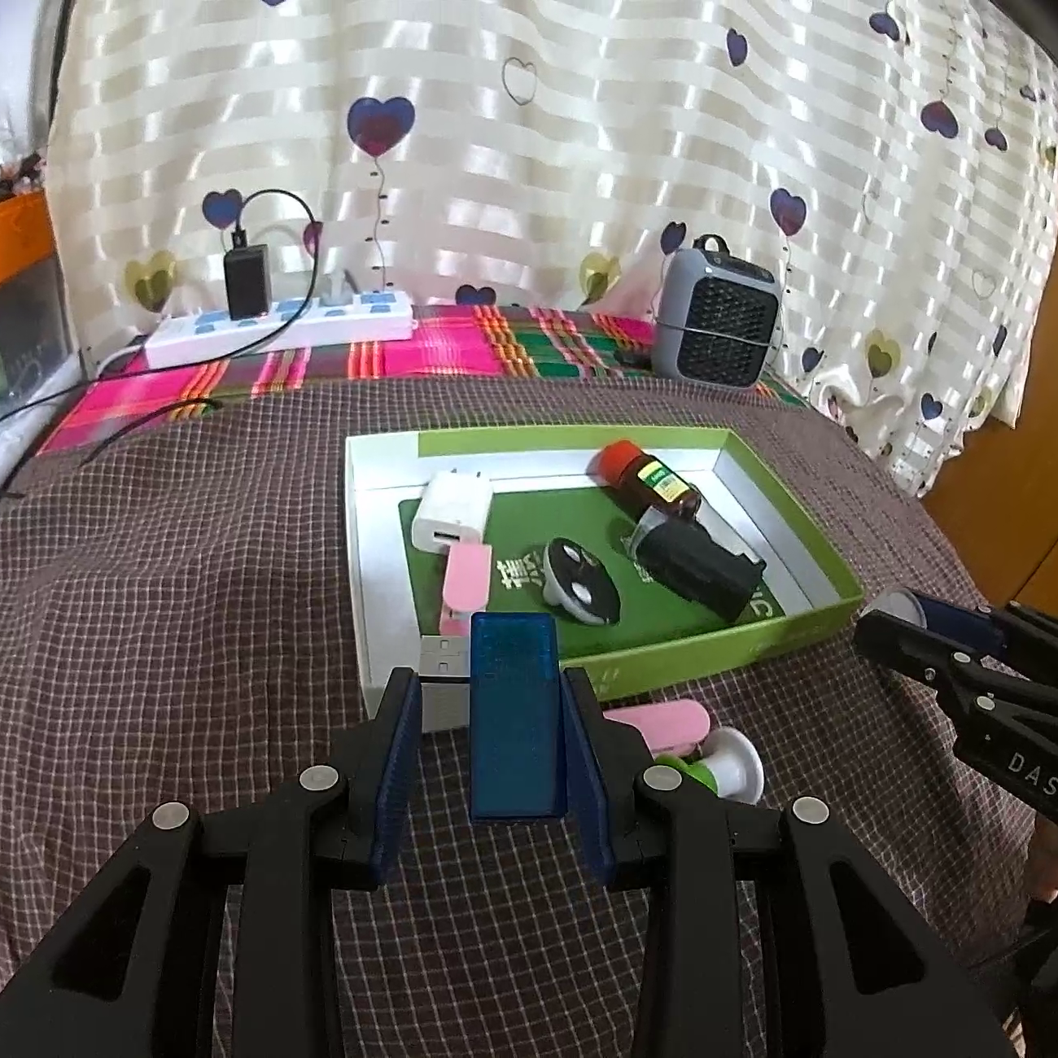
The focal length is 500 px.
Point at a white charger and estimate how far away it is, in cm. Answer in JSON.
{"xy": [452, 516], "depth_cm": 22.8}
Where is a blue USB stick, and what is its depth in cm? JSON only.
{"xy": [515, 703], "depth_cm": 11.2}
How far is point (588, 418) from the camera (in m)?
0.352
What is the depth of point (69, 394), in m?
0.344
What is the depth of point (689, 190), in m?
0.411
